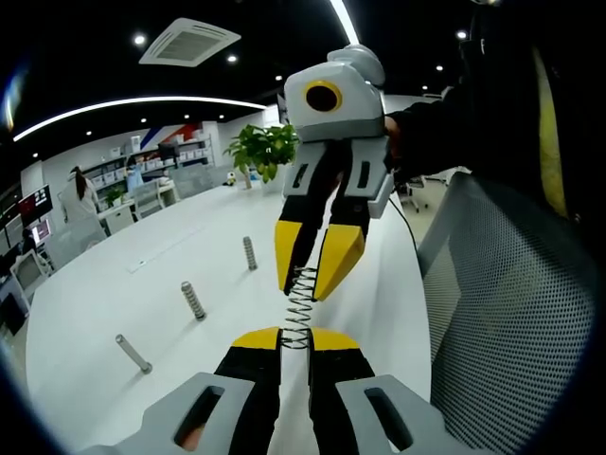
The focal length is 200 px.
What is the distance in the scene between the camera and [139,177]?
3.175m

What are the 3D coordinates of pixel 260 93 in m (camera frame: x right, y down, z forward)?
(-1.081, -4.085, 4.636)

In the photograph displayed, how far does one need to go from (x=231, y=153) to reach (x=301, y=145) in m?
0.817

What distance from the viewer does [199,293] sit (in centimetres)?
28.2

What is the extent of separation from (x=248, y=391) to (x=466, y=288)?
0.256m

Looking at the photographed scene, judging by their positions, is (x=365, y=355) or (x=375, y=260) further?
(x=375, y=260)

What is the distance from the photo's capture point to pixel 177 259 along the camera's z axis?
39.7 centimetres

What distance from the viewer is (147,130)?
13.233ft

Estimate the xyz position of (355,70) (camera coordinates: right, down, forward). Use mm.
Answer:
(40, -114, 100)

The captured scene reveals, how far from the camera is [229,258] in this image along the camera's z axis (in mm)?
381

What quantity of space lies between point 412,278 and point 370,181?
8.20 inches

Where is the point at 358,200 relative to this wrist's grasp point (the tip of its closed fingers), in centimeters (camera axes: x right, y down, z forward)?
(3.5, -8.1, 0.7)

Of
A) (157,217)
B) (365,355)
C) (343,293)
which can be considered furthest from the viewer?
(157,217)

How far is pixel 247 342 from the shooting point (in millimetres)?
82

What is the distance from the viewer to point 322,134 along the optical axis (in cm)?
15.0

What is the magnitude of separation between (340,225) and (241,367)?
92 mm

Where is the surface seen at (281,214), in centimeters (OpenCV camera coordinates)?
(-1.2, -1.5, 14.4)

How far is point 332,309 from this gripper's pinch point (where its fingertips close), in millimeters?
128

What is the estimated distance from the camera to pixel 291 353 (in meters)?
0.181

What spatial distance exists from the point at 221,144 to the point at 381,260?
297.35 inches

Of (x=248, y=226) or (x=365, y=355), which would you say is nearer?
(x=365, y=355)

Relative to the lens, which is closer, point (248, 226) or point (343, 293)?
point (343, 293)

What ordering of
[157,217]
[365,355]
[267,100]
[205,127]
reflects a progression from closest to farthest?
1. [365,355]
2. [157,217]
3. [267,100]
4. [205,127]

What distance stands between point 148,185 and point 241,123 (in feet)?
16.509

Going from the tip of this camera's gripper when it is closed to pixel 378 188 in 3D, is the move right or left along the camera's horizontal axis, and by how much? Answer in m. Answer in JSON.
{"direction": "right", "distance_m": 0.049}

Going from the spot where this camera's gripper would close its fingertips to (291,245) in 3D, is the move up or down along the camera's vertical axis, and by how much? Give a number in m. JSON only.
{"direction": "up", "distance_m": 0.052}

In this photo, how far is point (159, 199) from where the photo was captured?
8.128 ft
